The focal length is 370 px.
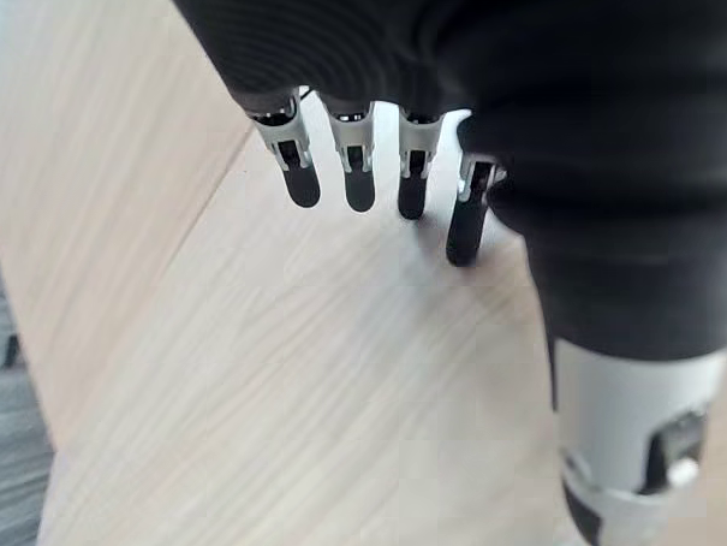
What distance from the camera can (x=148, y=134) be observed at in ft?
1.34

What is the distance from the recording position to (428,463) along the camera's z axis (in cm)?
18.8

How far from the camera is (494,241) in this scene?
18.5cm

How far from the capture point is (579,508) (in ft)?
0.26

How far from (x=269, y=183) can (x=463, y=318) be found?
7.13 inches

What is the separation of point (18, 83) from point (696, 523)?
3.129 feet

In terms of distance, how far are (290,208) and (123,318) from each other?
0.27 meters

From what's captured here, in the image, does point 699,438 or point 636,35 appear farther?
point 699,438

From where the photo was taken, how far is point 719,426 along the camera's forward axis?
127 mm

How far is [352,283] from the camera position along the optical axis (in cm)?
23.0

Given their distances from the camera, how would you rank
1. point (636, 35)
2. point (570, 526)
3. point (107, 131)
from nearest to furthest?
point (636, 35) < point (570, 526) < point (107, 131)

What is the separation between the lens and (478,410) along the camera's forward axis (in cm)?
17.9

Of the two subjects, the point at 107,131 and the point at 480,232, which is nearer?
the point at 480,232

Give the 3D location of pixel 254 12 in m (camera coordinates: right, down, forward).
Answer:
(-0.019, -0.046, 0.069)

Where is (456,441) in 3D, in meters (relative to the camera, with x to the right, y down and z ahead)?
(0.046, 0.084, 0.182)

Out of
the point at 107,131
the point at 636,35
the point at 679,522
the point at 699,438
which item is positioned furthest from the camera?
the point at 107,131

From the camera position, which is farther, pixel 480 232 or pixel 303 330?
pixel 303 330

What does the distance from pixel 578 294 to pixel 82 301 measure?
1.827 ft

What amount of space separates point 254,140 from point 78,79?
0.38 m

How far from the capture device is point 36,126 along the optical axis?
583mm

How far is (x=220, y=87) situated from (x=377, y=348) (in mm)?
281

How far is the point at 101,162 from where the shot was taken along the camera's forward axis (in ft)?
1.51

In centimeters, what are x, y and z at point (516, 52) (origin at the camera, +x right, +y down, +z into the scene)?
(2.0, -2.9, 5.1)
